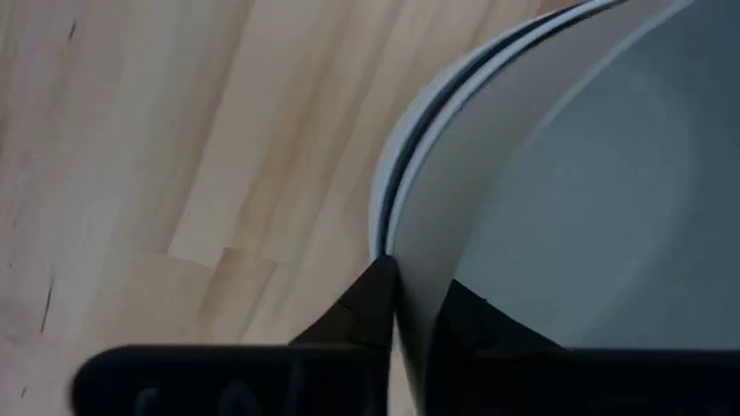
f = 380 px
Input: Quick check: how far is the spot at column 148, row 280 from the spot at column 139, row 23 in meters? Answer in a sentence.
Output: The distance separating the spot at column 148, row 280 and the spot at column 139, row 23 is roughly 0.108 metres.
Input: Could you estimate how far the spot at column 31, row 119 is from the camera in meters? Answer in a sentence.
Output: Seen from the camera, the spot at column 31, row 119 lies at a depth of 0.142 metres.
Input: How far is the spot at column 261, row 265 from where the picture was taken in meters? Answer in a sentence.
Output: The range from the camera to the spot at column 261, row 265 is 0.181 metres.
